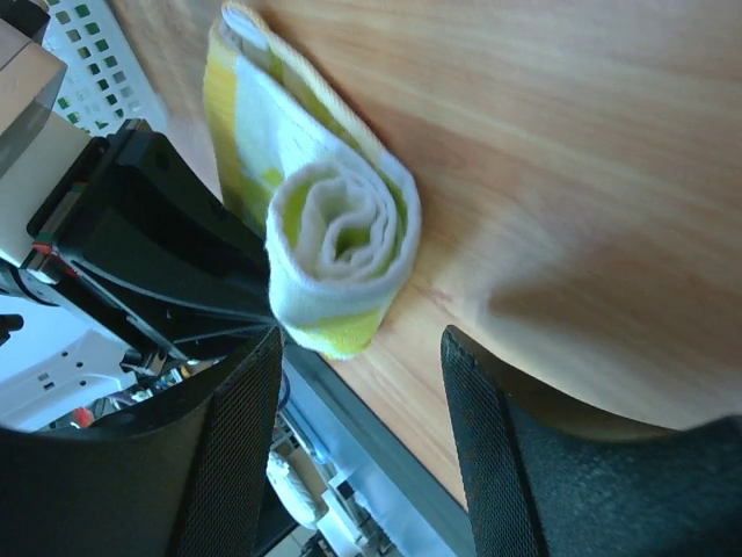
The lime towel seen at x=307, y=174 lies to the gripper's left.
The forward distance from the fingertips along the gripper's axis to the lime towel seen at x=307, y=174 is 4 cm.
